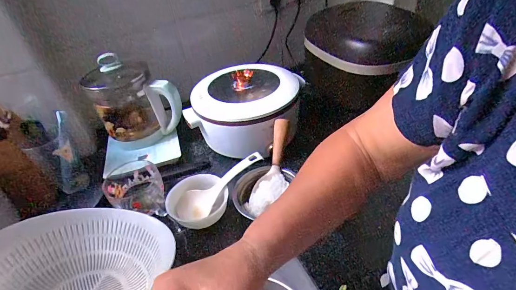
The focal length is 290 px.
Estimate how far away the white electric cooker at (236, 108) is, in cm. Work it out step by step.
Edge pixels: (182, 111), (299, 110)
Physical size across the view: about 28.8 cm
Size in the image = sqrt((299 - 182)^2 + (111 - 110)^2) = 117 px
Depth = focal length * physical size / size in the image = 290 * 28.8 / 117 = 71.4 cm
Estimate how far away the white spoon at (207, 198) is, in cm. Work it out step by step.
Edge pixels: (175, 210), (263, 158)
Physical size across the view: about 19.9 cm
Size in the image = sqrt((263 - 175)^2 + (210 - 158)^2) = 102 px
Depth = focal length * physical size / size in the image = 290 * 19.9 / 102 = 56.6 cm
